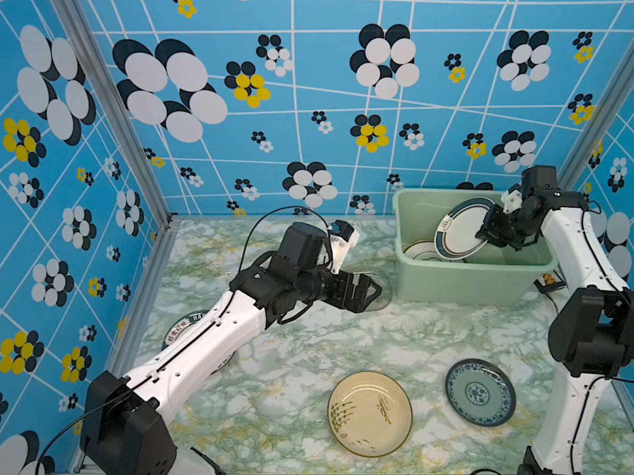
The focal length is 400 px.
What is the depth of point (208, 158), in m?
1.103
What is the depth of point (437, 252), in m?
1.014
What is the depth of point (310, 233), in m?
0.601
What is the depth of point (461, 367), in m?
0.913
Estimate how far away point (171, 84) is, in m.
0.943
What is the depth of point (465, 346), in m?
0.958
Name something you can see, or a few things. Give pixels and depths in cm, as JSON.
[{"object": "blue patterned plate", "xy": [478, 391], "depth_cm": 88.5}, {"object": "beige bamboo pattern plate", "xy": [370, 413], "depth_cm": 85.5}]
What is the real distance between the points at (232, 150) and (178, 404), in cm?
79.7
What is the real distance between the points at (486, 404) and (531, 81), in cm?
75.1
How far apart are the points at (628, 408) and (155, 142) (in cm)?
132.7
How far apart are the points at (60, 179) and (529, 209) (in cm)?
91.9
